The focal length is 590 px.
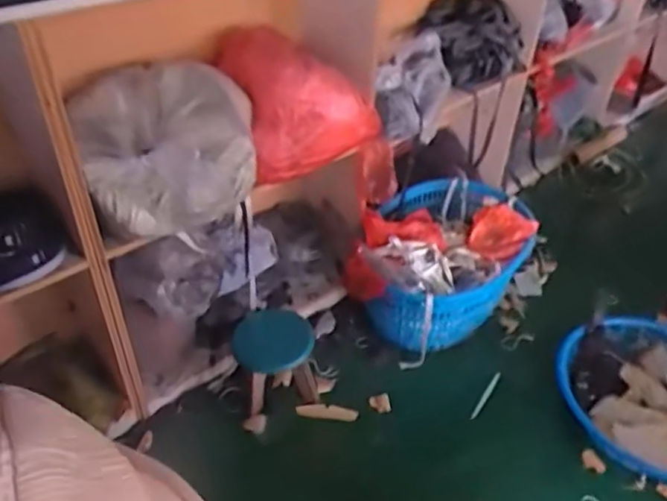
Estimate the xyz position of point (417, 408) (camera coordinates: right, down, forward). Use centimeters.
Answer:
(23.6, 44.1, 163.3)

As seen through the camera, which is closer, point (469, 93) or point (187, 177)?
point (187, 177)

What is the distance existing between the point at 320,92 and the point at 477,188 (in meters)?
0.85

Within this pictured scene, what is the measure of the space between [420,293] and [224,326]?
22.80 inches

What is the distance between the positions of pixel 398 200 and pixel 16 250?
1.22 meters

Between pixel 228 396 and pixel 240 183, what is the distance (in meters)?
0.70

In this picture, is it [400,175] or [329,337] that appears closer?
[329,337]

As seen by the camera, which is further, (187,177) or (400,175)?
(400,175)

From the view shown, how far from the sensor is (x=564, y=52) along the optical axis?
2199 millimetres

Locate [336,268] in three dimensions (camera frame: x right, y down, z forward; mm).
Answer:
(11, 58, 1932)

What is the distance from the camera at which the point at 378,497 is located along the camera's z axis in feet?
5.03

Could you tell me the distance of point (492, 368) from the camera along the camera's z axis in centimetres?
171.0

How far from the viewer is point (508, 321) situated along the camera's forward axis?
1.88 meters

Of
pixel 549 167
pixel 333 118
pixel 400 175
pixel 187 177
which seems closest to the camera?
pixel 187 177

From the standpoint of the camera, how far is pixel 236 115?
1.28 meters

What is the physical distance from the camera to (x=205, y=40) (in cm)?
162.9

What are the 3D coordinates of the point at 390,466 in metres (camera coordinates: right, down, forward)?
(0.152, 0.575, 1.561)

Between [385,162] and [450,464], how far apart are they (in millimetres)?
838

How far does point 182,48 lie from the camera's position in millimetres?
1673

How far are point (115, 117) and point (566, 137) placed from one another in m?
2.03

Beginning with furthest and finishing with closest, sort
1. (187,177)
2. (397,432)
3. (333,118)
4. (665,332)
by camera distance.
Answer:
(665,332), (397,432), (333,118), (187,177)

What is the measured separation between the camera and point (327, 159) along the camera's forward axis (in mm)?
1474

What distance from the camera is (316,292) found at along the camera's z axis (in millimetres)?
1962
